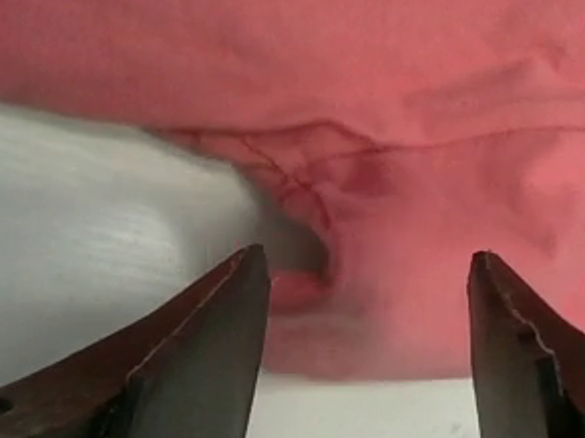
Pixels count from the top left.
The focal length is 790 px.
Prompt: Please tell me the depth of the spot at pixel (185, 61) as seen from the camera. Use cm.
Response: The depth of the spot at pixel (185, 61) is 19.8 cm.

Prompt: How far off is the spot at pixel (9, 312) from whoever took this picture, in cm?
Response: The range from the camera to the spot at pixel (9, 312) is 20.1 cm.

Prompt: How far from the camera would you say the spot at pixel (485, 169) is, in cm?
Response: In camera coordinates, the spot at pixel (485, 169) has a depth of 24.0 cm.

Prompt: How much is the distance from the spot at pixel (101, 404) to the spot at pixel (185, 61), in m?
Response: The vector from the spot at pixel (101, 404) to the spot at pixel (185, 61) has a length of 0.129 m.

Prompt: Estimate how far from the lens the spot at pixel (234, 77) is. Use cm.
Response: The spot at pixel (234, 77) lies at roughly 20.4 cm from the camera.

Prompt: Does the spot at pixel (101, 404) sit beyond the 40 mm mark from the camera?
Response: Yes

